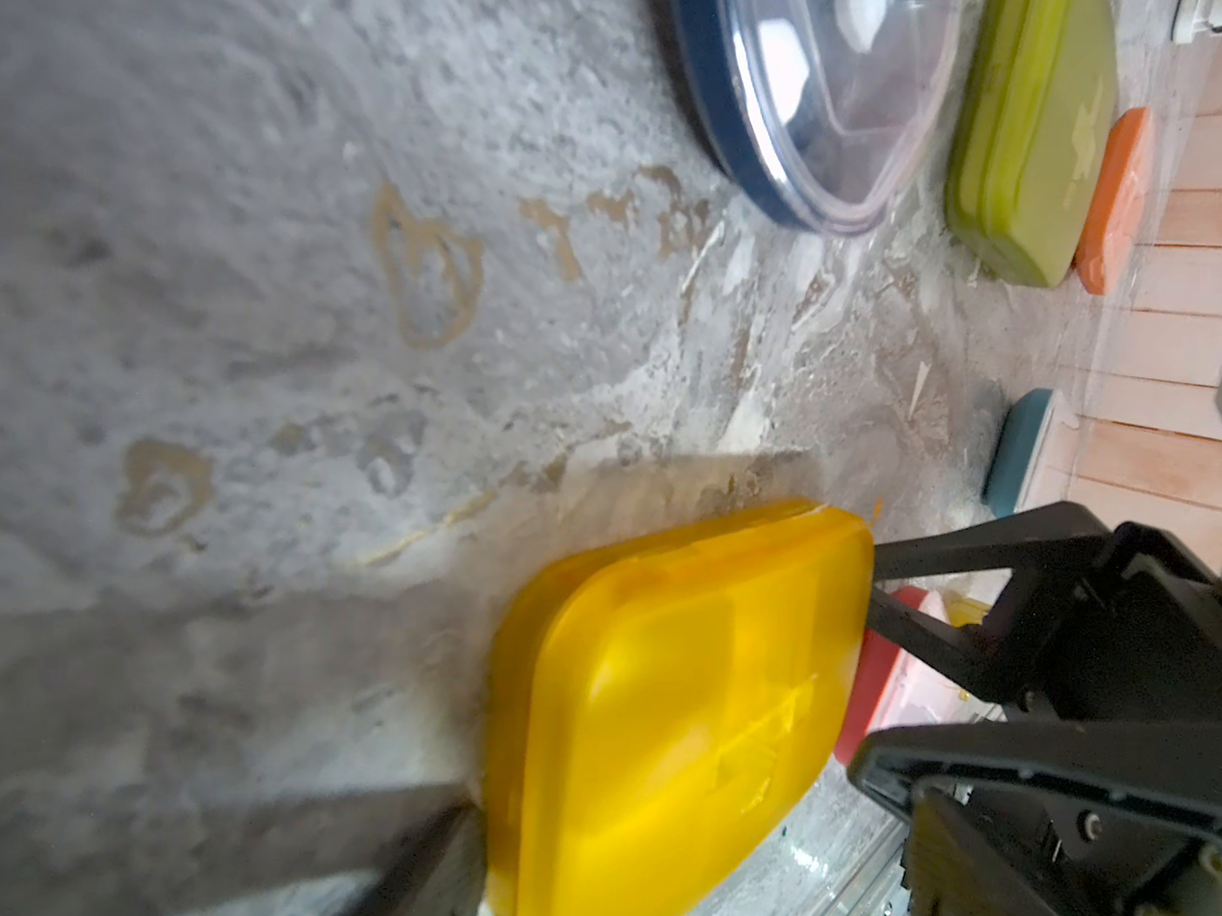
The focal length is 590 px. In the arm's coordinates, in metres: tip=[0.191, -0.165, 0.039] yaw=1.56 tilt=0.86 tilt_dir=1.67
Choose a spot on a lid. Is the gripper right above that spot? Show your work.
Lid: at (816, 43)
Where the gripper would land: (660, 797)
Gap right in the image ≈ 0.046 m
Gap up in the image ≈ 0.110 m
Image right, in the arm's axes = (cos(yaw), sin(yaw)) = (cos(1.56), sin(1.56)) = (0.011, 1.000)
Image up, in the arm's axes = (-sin(yaw), cos(yaw)) = (-1.000, 0.011)
Move = gap right × image right + gap up × image up = 0.046 × (0.011, 1.000) + 0.110 × (-1.000, 0.011) = (-0.109, 0.047) m
Target = tip + move = (0.191, -0.165) + (-0.109, 0.047) = (0.082, -0.118) m
Length of the move = √((-0.109)² + 0.047²) = 0.119 m
Lined up (within 0.02 m)? 0.119 ≥ 0.02, so no
